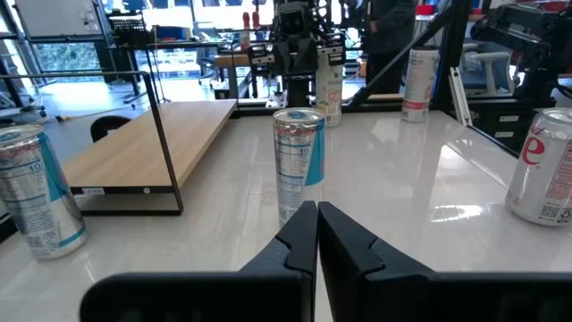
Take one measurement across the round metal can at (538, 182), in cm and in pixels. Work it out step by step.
True span ≈ 12.8 cm
Endpoints: (538, 114), (538, 223)
Span in pixels = 223 − 114 = 109 px
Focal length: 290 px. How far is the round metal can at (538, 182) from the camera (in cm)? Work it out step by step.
Distance from the camera = focal length × true span ÷ span in pixels = 290 × 12.8 ÷ 109 = 34.1 cm
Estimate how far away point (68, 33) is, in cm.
351.3
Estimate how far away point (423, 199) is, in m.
0.406
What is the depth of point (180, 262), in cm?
30.6
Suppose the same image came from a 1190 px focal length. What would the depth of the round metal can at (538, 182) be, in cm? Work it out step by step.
Distance from the camera = focal length × true span ÷ span in pixels = 1190 × 12.8 ÷ 109 = 139.7 cm
